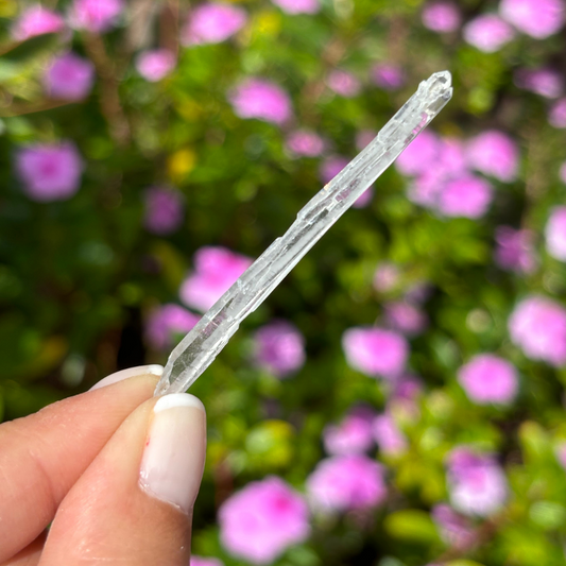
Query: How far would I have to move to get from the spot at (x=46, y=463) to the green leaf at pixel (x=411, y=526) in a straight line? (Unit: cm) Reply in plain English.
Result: About 18.9 cm, straight-line.
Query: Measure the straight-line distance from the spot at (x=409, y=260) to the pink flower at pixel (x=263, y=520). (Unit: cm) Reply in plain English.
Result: 14.8 cm or so.
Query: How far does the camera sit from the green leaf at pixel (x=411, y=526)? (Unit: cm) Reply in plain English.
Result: Roughly 39.8 cm.
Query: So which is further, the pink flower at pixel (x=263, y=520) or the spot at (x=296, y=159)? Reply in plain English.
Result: The farther one is the spot at (x=296, y=159).
